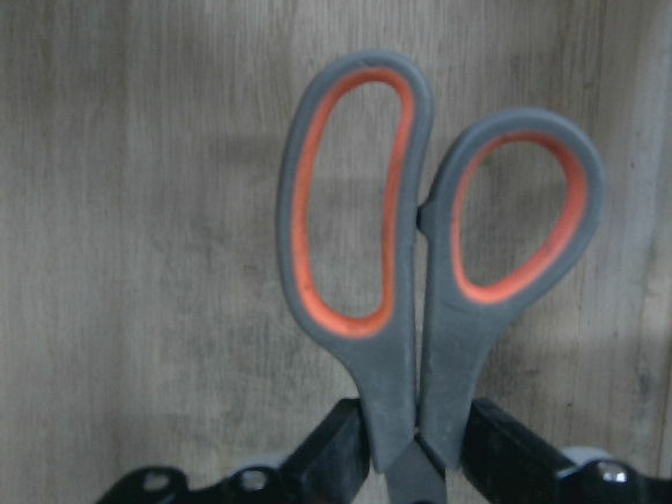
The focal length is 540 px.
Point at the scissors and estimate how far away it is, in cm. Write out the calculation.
Pixel: (414, 429)
Endpoints: (277, 198), (507, 326)
Size in the image = √((507 − 277)² + (326 − 198)²) = 263 px
Real size ≈ 6.8 cm
Depth = focal length × real size / size in the image = 540 × 6.8 / 263 = 14.0 cm
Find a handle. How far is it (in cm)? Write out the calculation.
Pixel: (374, 345)
Endpoints: (279, 255), (412, 262)
Size in the image = √((412 − 279)² + (262 − 255)²) = 133 px
Real size ≈ 3.5 cm
Depth = focal length × real size / size in the image = 540 × 3.5 / 133 = 14.2 cm
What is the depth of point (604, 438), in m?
0.174
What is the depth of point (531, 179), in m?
0.180
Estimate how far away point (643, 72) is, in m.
0.165
